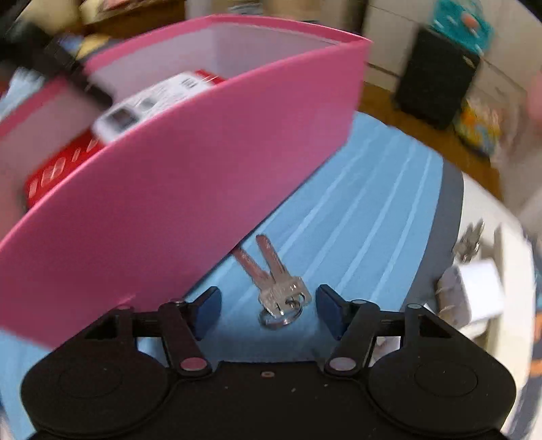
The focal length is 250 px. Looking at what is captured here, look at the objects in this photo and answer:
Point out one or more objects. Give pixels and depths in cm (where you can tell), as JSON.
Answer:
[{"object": "ring", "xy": [276, 284]}, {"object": "box", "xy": [190, 182], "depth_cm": 9.6}]

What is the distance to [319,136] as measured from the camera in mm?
169

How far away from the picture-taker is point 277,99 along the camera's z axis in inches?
4.19

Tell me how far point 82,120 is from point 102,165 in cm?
20.1

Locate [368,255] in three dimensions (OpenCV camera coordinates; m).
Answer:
(0.072, 0.015, 0.170)

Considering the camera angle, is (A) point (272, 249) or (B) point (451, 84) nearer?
(A) point (272, 249)

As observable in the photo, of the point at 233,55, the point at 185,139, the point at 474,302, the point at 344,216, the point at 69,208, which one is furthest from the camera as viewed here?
the point at 233,55

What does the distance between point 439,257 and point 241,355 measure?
0.168 metres

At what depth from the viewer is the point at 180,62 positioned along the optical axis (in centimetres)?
23.2

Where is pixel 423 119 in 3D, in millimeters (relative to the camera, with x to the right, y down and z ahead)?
(857, -627, 1078)

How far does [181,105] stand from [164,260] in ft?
0.234

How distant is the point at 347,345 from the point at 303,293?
0.086 metres

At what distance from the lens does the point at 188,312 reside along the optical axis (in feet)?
0.324

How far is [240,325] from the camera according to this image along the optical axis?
144 mm

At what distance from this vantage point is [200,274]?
5.81 inches

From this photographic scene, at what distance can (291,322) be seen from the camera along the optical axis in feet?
0.473

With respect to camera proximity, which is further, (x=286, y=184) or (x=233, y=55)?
(x=233, y=55)

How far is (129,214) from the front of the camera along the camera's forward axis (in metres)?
0.080
